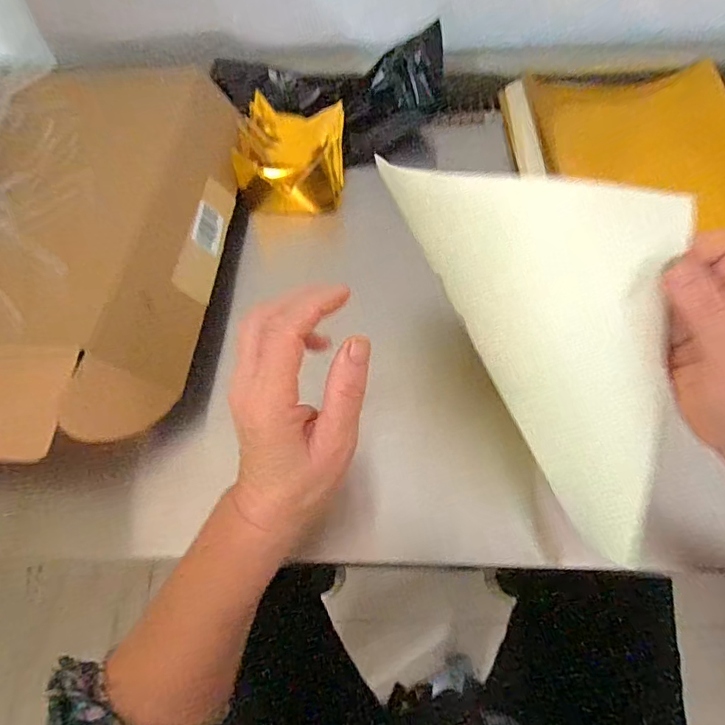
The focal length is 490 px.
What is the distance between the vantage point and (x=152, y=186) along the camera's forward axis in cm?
44.9

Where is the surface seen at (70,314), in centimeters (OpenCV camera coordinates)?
(-21.7, -3.6, 36.3)

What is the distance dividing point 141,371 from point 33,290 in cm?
9.8

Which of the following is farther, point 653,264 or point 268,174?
point 268,174

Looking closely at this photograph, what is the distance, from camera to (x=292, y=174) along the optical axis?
510 mm

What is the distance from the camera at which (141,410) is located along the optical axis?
0.382 metres

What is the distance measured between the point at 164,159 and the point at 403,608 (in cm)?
86.2

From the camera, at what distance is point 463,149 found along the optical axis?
629mm

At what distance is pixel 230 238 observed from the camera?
499mm

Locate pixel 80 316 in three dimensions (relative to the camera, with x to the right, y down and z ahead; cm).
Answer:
(-20.9, -3.4, 36.4)

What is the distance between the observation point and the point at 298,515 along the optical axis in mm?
279

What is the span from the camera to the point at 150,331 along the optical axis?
0.391 meters

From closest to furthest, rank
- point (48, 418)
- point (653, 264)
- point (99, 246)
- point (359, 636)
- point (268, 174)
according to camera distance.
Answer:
point (653, 264) < point (48, 418) < point (99, 246) < point (268, 174) < point (359, 636)

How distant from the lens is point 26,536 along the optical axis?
23.68 inches

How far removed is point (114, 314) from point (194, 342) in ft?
0.224

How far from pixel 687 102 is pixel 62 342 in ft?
2.112

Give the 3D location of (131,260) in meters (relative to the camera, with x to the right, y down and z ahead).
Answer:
(-0.190, -0.084, 0.403)

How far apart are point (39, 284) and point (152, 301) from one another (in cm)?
8.0

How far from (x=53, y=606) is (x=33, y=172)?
535mm

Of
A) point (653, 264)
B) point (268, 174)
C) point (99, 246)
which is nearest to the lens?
point (653, 264)

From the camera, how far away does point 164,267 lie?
0.416m

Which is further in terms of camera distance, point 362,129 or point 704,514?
point 362,129

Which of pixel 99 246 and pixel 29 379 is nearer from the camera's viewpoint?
pixel 29 379
